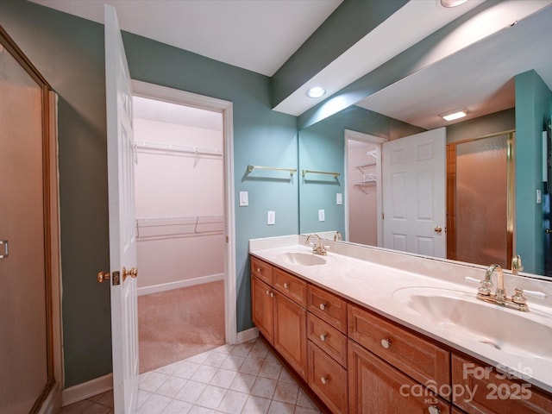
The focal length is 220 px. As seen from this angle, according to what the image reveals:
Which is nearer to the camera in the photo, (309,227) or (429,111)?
(429,111)

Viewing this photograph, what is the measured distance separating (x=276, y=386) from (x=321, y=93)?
2198 millimetres

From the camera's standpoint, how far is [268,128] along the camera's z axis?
2.12 metres

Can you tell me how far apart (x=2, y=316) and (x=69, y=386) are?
2.72ft

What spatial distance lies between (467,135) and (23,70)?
2.28m

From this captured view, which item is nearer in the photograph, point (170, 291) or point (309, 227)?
point (309, 227)

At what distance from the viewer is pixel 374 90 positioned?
1.49m

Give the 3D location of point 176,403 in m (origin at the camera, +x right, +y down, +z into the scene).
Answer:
(-0.62, 1.22, 1.37)

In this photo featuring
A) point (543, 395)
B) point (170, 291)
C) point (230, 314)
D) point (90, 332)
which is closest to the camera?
point (543, 395)

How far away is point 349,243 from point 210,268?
2542 mm

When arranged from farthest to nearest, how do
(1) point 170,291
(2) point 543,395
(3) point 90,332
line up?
1. (1) point 170,291
2. (3) point 90,332
3. (2) point 543,395

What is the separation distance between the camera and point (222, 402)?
1.37m

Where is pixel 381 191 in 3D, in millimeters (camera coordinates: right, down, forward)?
(764, -115, 1602)

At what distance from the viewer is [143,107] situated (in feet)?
9.07

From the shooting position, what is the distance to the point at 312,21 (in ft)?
4.81

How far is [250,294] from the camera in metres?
2.05

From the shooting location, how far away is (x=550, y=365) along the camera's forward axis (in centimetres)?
57

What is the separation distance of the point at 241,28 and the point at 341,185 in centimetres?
141

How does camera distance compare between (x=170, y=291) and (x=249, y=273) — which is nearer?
(x=249, y=273)

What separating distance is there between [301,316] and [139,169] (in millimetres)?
2936

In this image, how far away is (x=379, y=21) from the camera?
110 centimetres

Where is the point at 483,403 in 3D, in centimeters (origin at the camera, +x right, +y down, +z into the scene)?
(58, 54, 61)

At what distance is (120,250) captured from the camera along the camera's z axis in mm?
970
